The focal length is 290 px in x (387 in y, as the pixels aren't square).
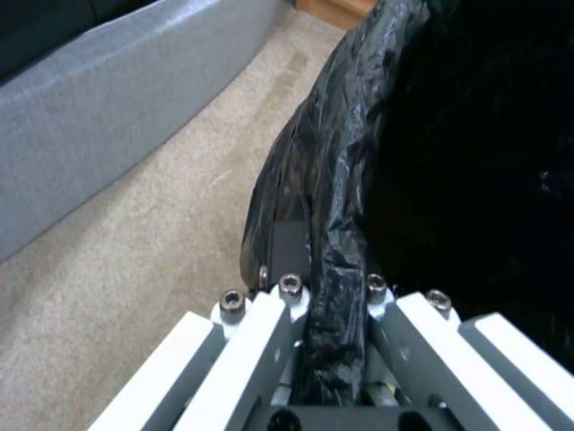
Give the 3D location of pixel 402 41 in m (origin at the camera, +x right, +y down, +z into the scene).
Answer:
(0.045, -0.051, 0.112)

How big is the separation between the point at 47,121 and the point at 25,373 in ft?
0.777

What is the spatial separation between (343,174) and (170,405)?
2.75 inches

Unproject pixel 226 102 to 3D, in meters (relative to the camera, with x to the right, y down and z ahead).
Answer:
(-0.138, -0.195, 0.672)

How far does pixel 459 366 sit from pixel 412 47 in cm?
9.5

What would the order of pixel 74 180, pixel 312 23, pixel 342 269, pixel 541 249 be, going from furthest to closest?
pixel 312 23 → pixel 74 180 → pixel 541 249 → pixel 342 269

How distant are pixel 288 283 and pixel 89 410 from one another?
389mm

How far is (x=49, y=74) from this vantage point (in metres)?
0.351

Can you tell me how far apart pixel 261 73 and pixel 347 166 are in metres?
0.709

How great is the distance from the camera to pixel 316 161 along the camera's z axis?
4.45 inches

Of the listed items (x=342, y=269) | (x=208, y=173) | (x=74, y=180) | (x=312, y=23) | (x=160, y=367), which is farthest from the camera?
(x=312, y=23)

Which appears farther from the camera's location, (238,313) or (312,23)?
(312,23)

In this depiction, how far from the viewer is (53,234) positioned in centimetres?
44.6

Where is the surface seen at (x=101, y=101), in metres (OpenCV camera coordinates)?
(-0.267, -0.123, 0.418)

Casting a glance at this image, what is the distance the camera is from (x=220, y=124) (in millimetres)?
634

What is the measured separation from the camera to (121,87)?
43.5 cm

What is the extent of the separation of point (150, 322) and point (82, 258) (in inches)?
5.30

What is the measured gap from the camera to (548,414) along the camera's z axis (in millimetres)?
60

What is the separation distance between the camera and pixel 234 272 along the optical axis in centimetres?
47.6

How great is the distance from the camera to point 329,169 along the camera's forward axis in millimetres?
101

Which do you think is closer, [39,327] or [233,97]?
[39,327]

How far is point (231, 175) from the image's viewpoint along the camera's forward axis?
1.876ft

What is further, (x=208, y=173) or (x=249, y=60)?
(x=249, y=60)
